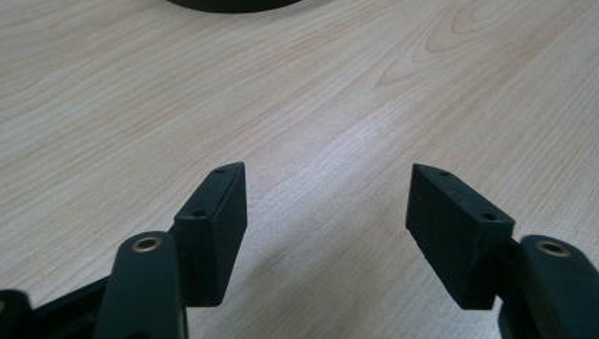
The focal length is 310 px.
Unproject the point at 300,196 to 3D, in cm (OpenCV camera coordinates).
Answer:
(0.1, 1.2, 13.4)

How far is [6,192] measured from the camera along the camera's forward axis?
132 millimetres

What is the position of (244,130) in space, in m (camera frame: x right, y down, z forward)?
(-0.027, -0.019, 0.154)

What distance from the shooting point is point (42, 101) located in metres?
0.162

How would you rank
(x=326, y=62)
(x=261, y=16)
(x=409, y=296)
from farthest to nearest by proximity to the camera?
(x=261, y=16)
(x=326, y=62)
(x=409, y=296)

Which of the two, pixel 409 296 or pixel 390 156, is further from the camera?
pixel 390 156

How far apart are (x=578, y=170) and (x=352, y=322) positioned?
5.03 inches

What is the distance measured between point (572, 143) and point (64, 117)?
0.254 m

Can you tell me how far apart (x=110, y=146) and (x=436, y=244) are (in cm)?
14.4

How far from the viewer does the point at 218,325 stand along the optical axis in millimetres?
106

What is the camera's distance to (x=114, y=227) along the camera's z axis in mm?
125

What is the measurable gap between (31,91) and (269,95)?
128mm

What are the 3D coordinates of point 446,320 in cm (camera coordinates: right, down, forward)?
(5.1, 5.3, 10.8)

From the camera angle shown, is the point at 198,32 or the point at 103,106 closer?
the point at 103,106

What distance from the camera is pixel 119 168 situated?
0.141m

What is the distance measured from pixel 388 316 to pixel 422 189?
49 millimetres

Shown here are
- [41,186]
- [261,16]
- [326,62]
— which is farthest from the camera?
[261,16]

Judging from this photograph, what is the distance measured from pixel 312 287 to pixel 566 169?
0.131 meters

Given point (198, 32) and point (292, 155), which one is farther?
point (198, 32)

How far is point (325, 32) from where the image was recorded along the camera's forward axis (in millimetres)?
202

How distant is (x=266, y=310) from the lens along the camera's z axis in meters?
0.109

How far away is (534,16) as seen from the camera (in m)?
0.216

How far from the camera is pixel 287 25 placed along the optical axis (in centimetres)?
20.6
